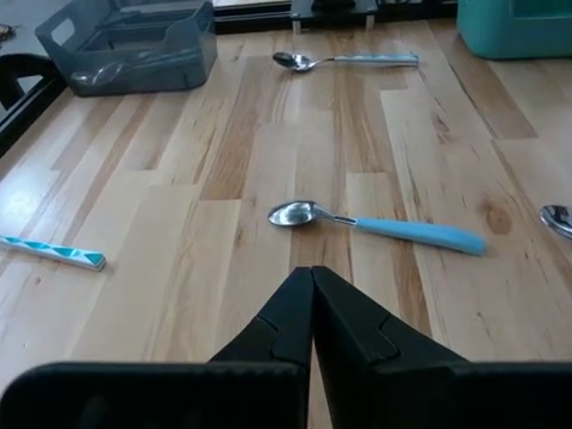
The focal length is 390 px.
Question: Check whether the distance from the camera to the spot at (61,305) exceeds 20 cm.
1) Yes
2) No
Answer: 1

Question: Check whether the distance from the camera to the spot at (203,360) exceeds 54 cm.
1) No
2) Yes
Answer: 1

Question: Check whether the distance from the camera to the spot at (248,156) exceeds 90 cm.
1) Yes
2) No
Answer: 2

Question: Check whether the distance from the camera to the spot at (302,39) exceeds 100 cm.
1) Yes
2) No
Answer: 2

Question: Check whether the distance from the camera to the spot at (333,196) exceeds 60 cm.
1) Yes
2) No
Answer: 2

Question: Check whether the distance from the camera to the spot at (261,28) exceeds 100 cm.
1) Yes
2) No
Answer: 2

